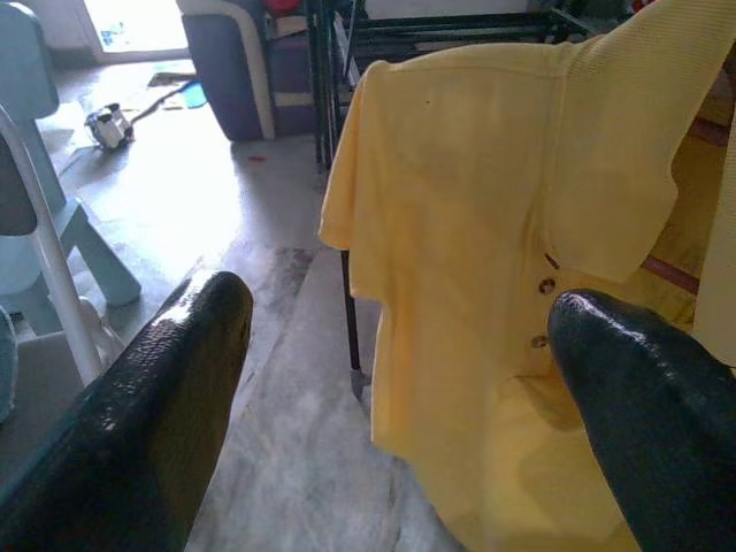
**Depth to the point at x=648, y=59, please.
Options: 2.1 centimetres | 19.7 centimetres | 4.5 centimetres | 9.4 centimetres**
19.7 centimetres

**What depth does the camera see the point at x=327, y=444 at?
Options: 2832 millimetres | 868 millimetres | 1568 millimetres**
868 millimetres

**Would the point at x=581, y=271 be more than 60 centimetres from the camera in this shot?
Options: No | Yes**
No

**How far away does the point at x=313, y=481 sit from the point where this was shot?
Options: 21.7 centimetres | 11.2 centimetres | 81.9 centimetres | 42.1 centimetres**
81.9 centimetres

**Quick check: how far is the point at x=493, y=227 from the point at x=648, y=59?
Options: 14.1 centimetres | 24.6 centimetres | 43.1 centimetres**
14.1 centimetres

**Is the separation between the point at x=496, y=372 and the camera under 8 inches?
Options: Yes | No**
No

